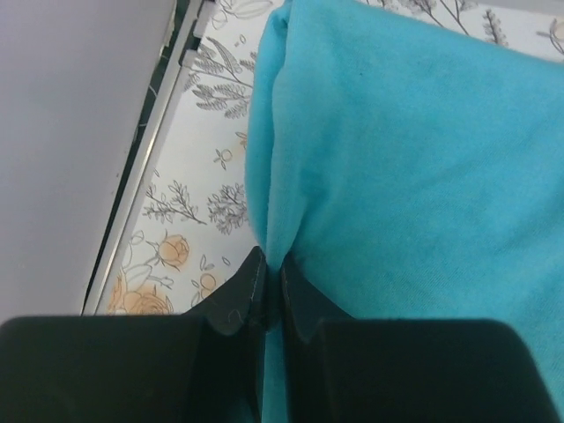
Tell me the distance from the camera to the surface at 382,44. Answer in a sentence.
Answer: The photo places the surface at 382,44 at a depth of 12.9 centimetres.
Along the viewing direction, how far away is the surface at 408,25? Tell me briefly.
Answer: The surface at 408,25 sits 12.7 centimetres from the camera.
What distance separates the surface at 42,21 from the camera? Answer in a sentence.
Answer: Relative to the camera, the surface at 42,21 sits at a depth of 16.2 centimetres.
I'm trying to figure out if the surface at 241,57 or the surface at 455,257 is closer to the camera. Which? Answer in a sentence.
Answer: In the comparison between the surface at 241,57 and the surface at 455,257, the closer to the camera is the surface at 455,257.
